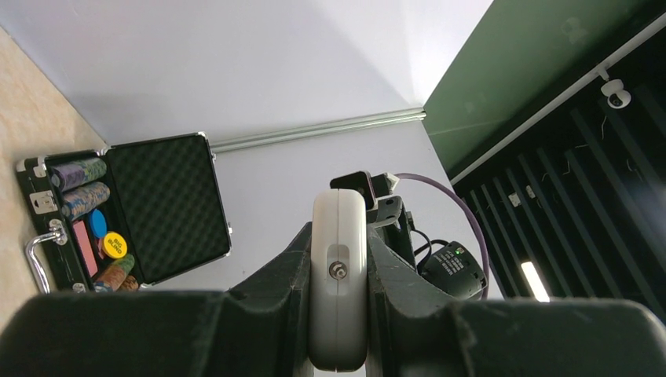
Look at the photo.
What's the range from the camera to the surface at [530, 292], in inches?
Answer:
96.9 inches
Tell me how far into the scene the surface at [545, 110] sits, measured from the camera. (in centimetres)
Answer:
193.8 centimetres
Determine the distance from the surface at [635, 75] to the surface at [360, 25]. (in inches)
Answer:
61.3 inches
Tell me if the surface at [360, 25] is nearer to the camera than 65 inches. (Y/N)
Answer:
Y
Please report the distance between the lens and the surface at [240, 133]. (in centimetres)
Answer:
101.0 centimetres
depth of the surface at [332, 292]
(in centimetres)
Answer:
9.2 centimetres
